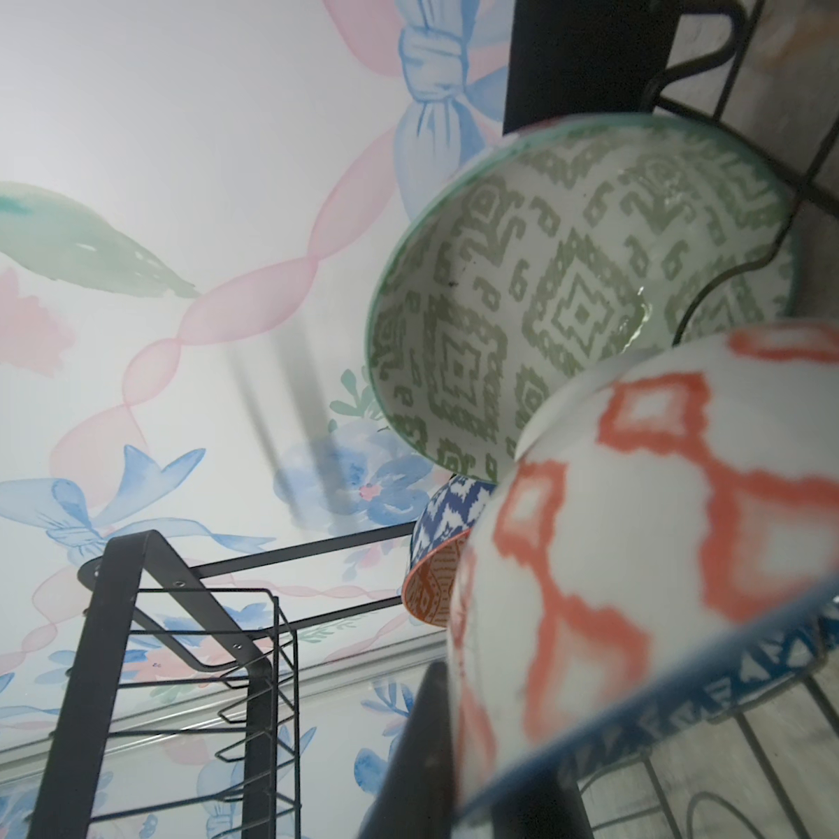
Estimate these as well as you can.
Aligning the fingers with the floral bowl at (555, 263), as seen in the wrist camera, takes a vertical move of 2.3 inches up.
The off-center distance of the floral bowl at (555, 263) from the gripper centerline is 1.3 inches right.
The fingertips would draw level with the floral bowl at (555, 263) after a forward move of 4.4 inches.
